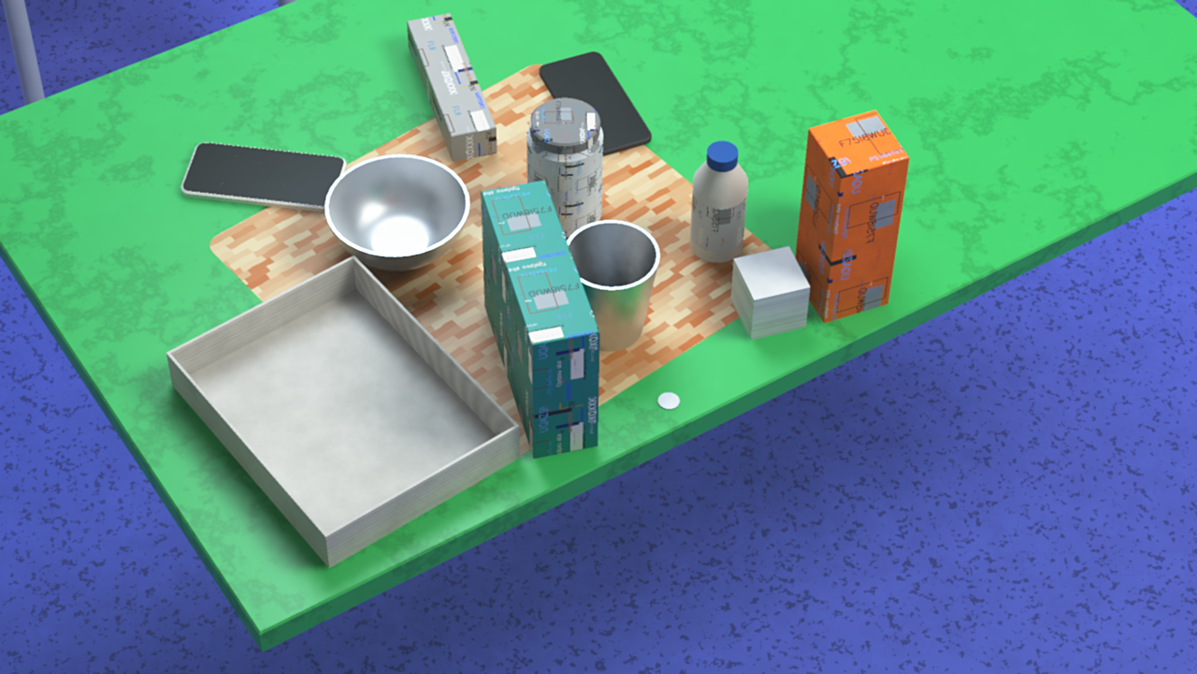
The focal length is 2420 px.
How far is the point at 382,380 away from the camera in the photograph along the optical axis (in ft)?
7.46

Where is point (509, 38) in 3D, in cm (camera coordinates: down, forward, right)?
(-32.1, 260.8, -9.6)

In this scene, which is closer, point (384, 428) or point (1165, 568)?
point (384, 428)

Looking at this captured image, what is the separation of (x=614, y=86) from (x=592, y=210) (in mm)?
211

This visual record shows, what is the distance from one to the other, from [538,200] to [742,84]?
42.6 cm

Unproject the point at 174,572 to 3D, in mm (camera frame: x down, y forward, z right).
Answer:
(292, 3008, -527)

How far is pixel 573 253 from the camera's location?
7.472ft

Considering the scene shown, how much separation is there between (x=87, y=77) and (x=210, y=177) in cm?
125.0

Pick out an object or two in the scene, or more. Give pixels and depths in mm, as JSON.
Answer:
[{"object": "cube", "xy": [770, 293], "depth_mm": 2283}, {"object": "phone", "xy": [602, 95], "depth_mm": 2537}]

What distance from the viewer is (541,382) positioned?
7.023ft

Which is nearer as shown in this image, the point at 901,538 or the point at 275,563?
the point at 275,563

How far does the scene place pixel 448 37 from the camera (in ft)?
8.37

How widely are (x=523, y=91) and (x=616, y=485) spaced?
0.72 m

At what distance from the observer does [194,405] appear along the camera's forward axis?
2244 mm

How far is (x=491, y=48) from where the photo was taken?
8.523 ft

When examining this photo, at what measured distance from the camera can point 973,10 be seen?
8.691 ft

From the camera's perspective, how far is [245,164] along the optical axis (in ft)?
8.07

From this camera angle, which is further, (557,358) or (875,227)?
(875,227)
